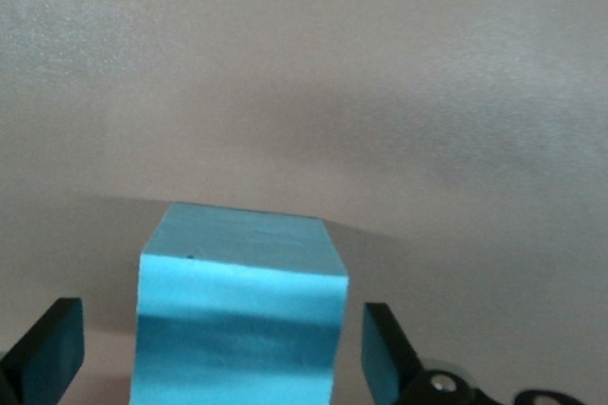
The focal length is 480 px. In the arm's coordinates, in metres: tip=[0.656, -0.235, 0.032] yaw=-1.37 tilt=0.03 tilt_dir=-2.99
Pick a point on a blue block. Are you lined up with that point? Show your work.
Blue block: at (235, 333)
Going straight down, the gripper lands at: (223, 327)
Error right in the image ≈ 0.005 m
Error up in the image ≈ 0.009 m
Image right, in the arm's axes = (cos(yaw), sin(yaw)) = (cos(-1.37), sin(-1.37)) = (0.199, -0.980)
Image up, in the arm's axes = (-sin(yaw), cos(yaw)) = (0.980, 0.199)
Move = error right × image right + error up × image up = 0.005 × (0.199, -0.980) + 0.009 × (0.980, 0.199) = (0.010, -0.003) m
New position = tip + move = (0.656, -0.235) + (0.010, -0.003) = (0.666, -0.238) m
Distance to move = √(0.010² + (-0.003)²) = 0.010 m
Lined up (within 0.02 m)? 0.010 < 0.02, so yes
